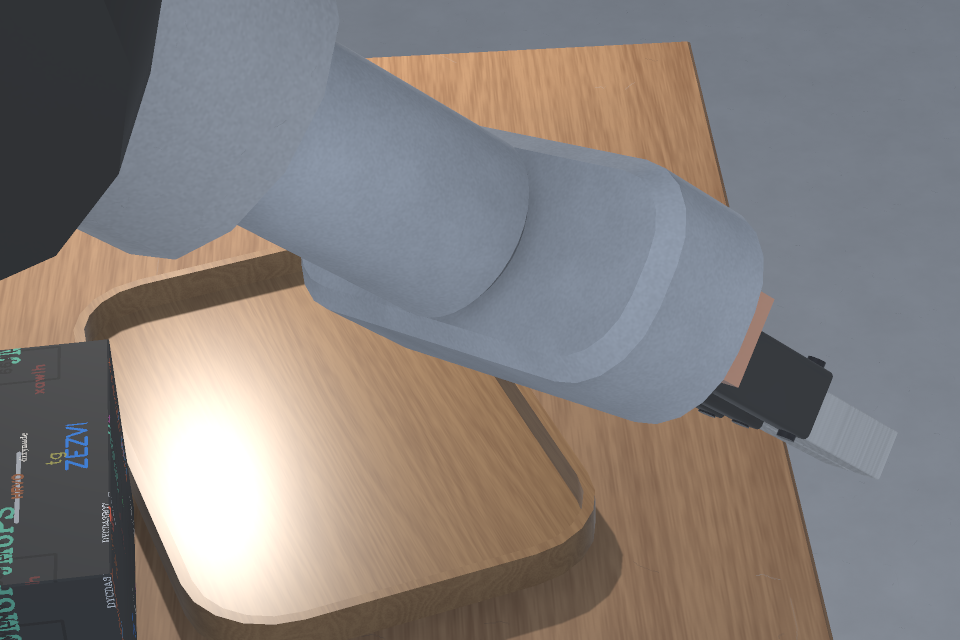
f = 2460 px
### What's the camera depth reading for the spot at pixel (298, 504)?
It's roughly 1143 mm from the lens.

### depth from camera for the spot at pixel (142, 514)
Roughly 1141 mm from the viewpoint.

### How far away from the viewer does the tray at (325, 460) sit?
1169 mm or so.

### what is distance of the spot at pixel (301, 47) to the camera
The spot at pixel (301, 47) sits about 457 mm away.

### Can you measure the spot at pixel (298, 504) to the tray at (325, 460)?
Just about 34 mm.

### Can you tell how far the spot at pixel (134, 525) is from the camera?
It's 1139 mm away.

### What's the camera's distance to the spot at pixel (492, 239)?
Roughly 511 mm from the viewpoint.

